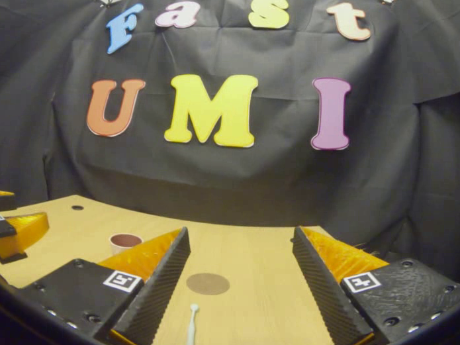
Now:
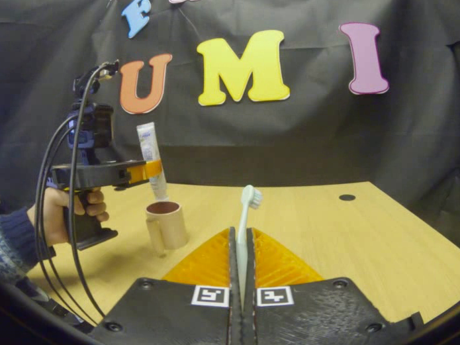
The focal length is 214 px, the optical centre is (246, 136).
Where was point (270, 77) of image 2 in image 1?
[237, 123]
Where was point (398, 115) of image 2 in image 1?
[353, 169]
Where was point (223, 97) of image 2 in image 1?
[189, 135]
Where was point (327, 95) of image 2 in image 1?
[289, 147]
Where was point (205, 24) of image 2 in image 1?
[184, 56]
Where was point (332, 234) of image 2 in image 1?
[281, 277]
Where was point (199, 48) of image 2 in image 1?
[173, 81]
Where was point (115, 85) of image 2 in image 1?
[84, 101]
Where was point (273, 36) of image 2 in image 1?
[248, 81]
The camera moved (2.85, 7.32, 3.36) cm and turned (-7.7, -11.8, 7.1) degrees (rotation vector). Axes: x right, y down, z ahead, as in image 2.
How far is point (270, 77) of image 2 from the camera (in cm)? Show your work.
In image 1: (237, 123)
Lens distortion: too large to triangulate
Estimated depth ≈ 75.5 cm
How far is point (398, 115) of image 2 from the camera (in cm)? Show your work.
In image 1: (353, 169)
Lens distortion: too large to triangulate
Estimated depth ≈ 61.0 cm
